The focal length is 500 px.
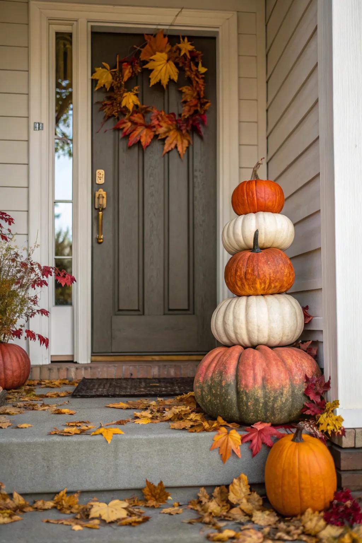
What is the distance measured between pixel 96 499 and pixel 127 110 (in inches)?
104

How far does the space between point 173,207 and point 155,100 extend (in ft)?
2.60

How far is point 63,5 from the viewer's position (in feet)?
11.4

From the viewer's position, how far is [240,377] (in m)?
2.11

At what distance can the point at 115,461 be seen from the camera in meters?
1.98

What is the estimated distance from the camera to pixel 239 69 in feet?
11.8

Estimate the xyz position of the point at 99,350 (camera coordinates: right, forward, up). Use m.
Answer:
(-0.57, 3.51, -0.56)

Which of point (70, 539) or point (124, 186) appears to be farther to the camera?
point (124, 186)

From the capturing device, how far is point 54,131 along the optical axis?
11.6 feet

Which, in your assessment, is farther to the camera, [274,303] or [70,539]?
[274,303]

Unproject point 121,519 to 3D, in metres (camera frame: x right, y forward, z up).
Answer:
(-0.22, 1.78, -0.89)

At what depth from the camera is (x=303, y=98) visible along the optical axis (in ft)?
8.73

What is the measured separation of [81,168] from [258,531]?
8.56ft

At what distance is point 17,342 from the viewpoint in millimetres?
3361

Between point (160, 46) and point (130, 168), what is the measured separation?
901 millimetres

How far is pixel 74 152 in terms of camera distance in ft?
11.5

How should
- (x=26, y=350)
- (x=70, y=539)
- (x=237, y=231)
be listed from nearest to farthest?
(x=70, y=539)
(x=237, y=231)
(x=26, y=350)

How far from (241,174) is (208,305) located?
0.97 m

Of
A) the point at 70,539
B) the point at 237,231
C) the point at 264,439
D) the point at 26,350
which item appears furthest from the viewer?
the point at 26,350

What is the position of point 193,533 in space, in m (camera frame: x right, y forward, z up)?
(0.04, 1.68, -0.88)

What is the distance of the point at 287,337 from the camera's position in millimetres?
2312

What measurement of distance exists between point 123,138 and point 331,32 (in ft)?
5.95
